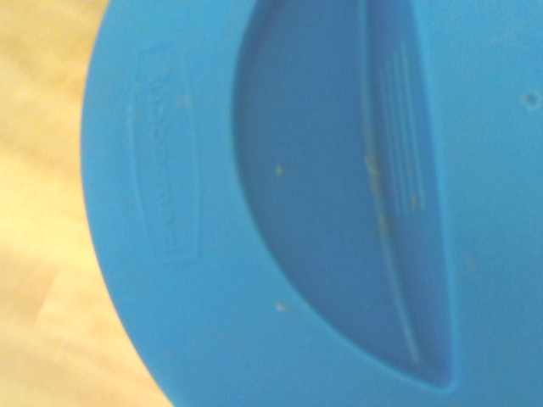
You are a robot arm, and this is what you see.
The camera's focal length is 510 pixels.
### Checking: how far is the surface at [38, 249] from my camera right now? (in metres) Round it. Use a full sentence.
The estimated depth of the surface at [38, 249] from the camera is 0.37 m.

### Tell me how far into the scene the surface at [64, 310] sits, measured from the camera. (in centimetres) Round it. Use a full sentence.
The surface at [64, 310] sits 38 cm from the camera.

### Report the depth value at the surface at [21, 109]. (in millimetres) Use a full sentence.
Relative to the camera, the surface at [21, 109] sits at a depth of 370 mm.

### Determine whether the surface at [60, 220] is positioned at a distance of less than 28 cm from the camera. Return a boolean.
False

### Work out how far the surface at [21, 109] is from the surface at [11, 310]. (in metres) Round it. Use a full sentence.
From the surface at [21, 109] to the surface at [11, 310] it is 0.14 m.

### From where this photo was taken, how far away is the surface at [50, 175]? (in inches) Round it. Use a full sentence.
The surface at [50, 175] lies at roughly 15 in from the camera.

